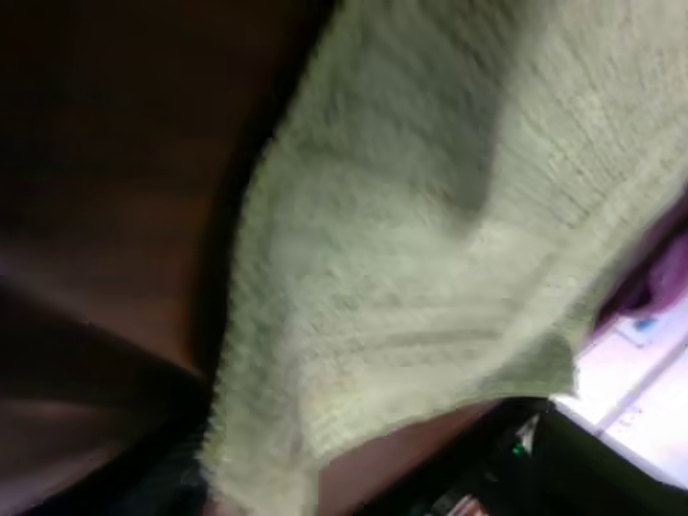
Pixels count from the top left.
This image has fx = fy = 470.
> Is the cloth seen at (502, 128) less than 2 inches from the gripper's fingertips? Write 1 for yes and 0 for no.
0
